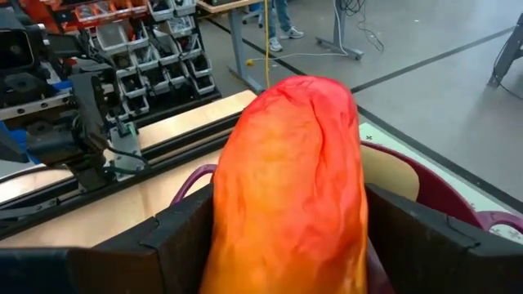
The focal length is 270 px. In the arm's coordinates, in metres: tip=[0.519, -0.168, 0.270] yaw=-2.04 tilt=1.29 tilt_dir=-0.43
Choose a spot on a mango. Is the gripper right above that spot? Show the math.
Mango: pixel (291, 196)
Spot straight below the gripper: (288, 192)
Gap right in the image ≈ 0.001 m
Gap up in the image ≈ -0.020 m
Image right, in the arm's axes = (cos(yaw), sin(yaw)) = (cos(-2.04), sin(-2.04)) = (-0.452, -0.892)
Image up, in the arm's axes = (-sin(yaw), cos(yaw)) = (0.892, -0.452)
Move = gap right × image right + gap up × image up = 0.001 × (-0.452, -0.892) + (-0.020) × (0.892, -0.452) = (-0.018, 0.008) m
Goal = tip + move = (0.519, -0.168) + (-0.018, 0.008) = (0.501, -0.160) m
Distance to move = √((-0.018)² + 0.008²) = 0.01970 m
Lined up (within 0.02 m)? 0.01970 < 0.02, so yes
